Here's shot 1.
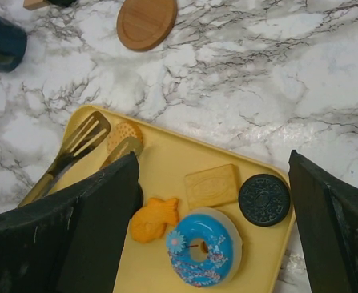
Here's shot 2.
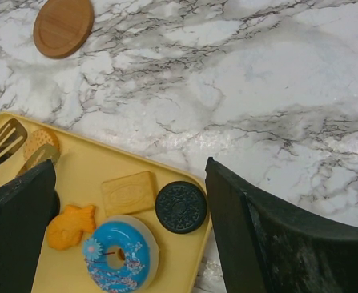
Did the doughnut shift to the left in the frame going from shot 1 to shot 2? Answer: Yes
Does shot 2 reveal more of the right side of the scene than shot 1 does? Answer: Yes
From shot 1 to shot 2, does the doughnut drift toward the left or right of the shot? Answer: Left
